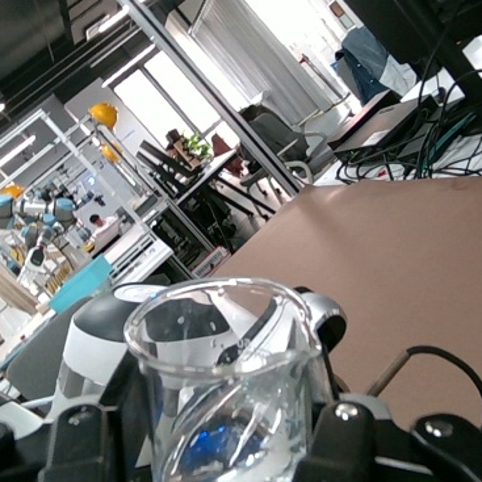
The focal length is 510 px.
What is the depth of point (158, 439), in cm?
13.8
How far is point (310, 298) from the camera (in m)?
0.325
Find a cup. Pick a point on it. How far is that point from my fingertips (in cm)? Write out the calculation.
Where the fingertips would meet: at (228, 365), depth ≈ 16.4 cm
Cup: at (225, 348), depth ≈ 16.5 cm
Ahead = object depth - fingertip depth = 16.5 - 16.4 = 0.1 cm
Right of the fingertips ≈ -0.1 cm
Down from the fingertips ≈ -0.5 cm
Straight-line distance = sqrt(ahead^2 + right^2 + down^2) = sqrt(0.1^2 + (-0.1)^2 + (-0.5)^2) = 0.5 cm
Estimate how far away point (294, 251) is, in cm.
105.6
